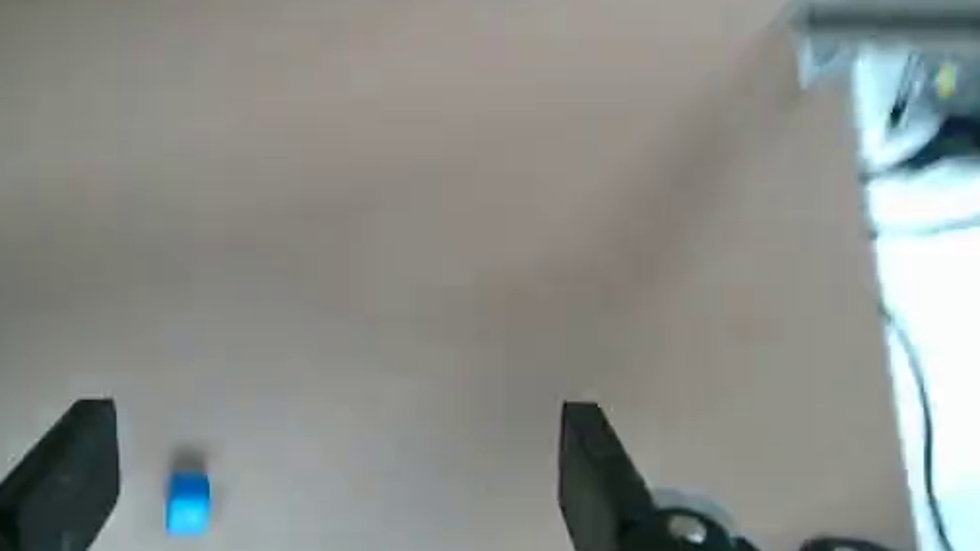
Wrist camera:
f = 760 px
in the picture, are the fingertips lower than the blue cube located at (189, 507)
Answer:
no
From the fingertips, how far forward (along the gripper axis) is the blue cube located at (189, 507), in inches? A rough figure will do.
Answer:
8 in
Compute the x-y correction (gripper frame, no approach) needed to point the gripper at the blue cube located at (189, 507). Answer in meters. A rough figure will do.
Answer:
left by 0.10 m, then down by 0.15 m
